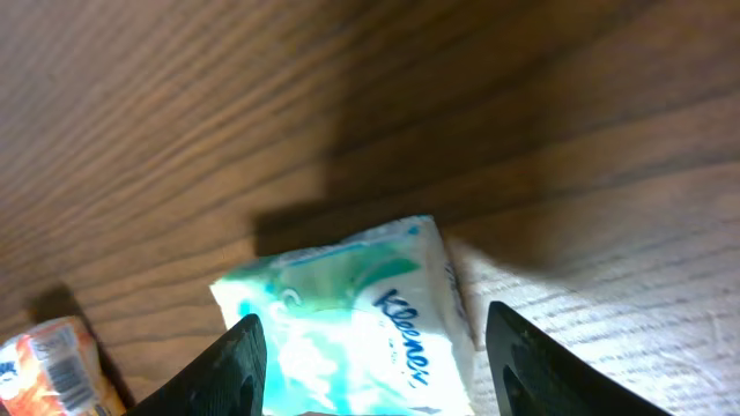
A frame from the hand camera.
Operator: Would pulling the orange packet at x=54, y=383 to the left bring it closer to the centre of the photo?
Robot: no
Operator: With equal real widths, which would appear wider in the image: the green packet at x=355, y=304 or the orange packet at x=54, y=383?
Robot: the green packet
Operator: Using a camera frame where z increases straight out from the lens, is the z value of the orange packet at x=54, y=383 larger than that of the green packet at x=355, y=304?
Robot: yes
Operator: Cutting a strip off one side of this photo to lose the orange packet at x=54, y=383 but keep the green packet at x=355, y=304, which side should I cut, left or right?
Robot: left
